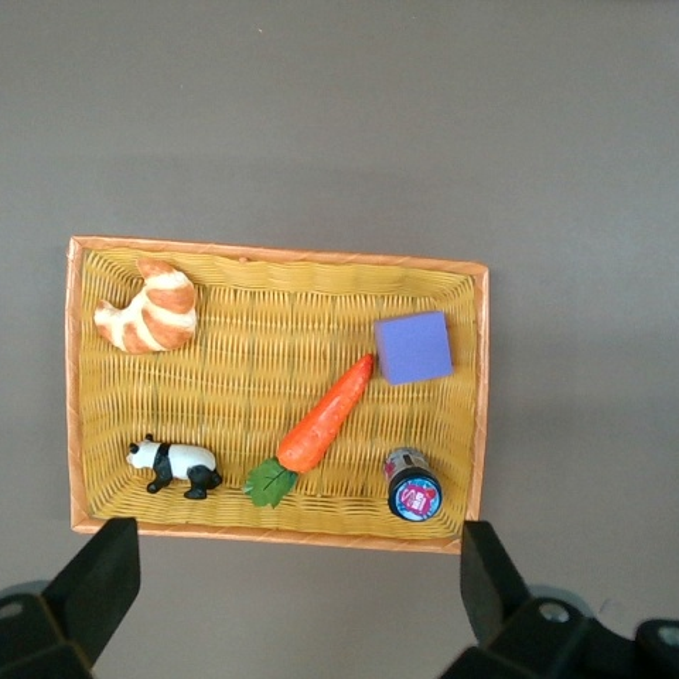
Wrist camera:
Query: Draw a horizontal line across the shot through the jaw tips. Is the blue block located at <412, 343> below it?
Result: No
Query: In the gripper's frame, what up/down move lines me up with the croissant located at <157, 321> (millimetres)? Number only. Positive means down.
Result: -53
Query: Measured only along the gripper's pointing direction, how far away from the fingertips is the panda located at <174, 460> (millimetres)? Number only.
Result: 377
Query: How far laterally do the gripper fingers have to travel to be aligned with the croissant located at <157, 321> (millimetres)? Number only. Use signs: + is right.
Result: -158
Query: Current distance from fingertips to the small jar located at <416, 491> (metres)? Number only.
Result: 0.352
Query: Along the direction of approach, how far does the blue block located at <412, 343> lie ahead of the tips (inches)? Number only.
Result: 13.8
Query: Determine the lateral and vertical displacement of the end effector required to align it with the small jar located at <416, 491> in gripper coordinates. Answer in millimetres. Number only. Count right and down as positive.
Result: 85, 100
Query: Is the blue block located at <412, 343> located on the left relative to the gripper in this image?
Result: No
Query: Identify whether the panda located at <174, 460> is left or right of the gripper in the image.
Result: left
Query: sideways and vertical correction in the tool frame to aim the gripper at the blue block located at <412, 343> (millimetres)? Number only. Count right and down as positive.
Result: 82, -34
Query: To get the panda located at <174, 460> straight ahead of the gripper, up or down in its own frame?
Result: down
